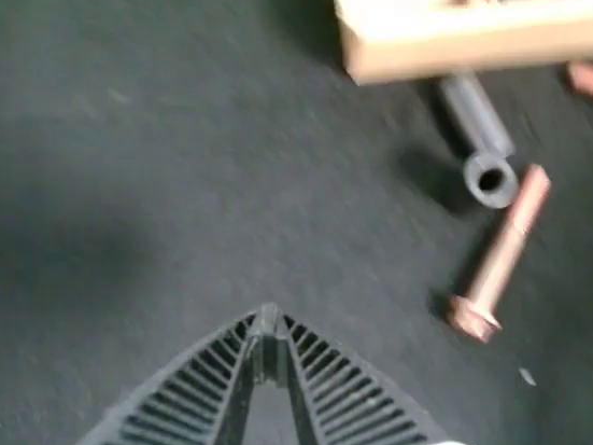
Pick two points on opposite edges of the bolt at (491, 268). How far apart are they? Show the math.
Real size ≈ 7.2 cm
Endpoints: (468, 333), (527, 169)
Size in the image = sqrt((527 - 468)^2 + (333 - 169)^2) = 174 px
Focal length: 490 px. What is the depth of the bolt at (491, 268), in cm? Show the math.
Depth = focal length * real size / size in the image = 490 * 7.2 / 174 = 20.3 cm
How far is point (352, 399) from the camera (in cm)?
9.4
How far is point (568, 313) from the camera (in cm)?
20.1
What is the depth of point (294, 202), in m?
0.20
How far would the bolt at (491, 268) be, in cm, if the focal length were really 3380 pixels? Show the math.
Depth = focal length * real size / size in the image = 3380 * 7.2 / 174 = 139.9 cm
